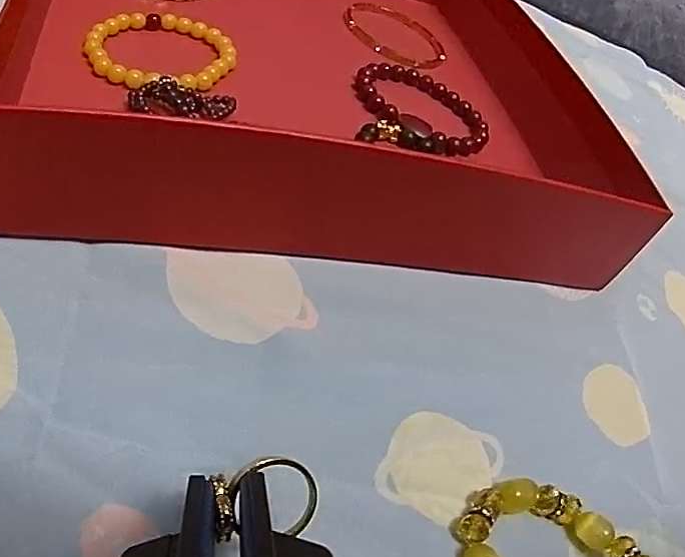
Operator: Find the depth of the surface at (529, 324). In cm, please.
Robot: Depth: 22.1cm.
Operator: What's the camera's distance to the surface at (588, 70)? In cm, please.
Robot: The surface at (588, 70) sits about 42.8cm away.
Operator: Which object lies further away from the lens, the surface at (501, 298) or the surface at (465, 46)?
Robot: Probably the surface at (465, 46).
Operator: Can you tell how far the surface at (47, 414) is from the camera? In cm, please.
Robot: Close to 13.7cm.
